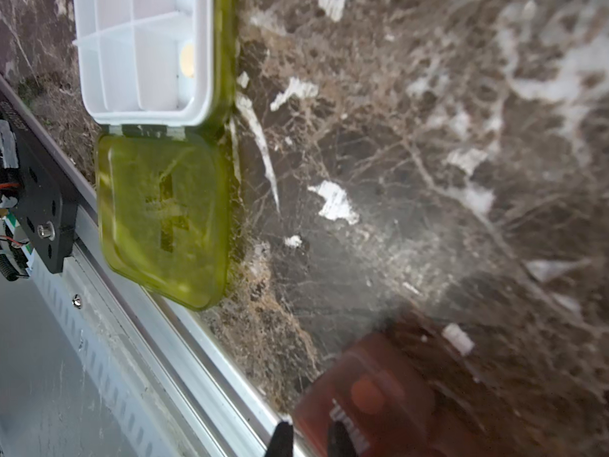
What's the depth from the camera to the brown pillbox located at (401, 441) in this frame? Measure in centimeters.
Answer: 8.4 cm
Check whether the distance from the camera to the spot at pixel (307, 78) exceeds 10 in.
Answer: no
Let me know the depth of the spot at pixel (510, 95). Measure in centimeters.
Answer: 8.2 cm
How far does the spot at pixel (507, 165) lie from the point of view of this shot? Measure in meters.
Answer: 0.084 m
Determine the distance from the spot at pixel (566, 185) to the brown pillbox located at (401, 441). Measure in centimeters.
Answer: 7.1 cm
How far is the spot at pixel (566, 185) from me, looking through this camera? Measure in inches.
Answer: 3.0 in
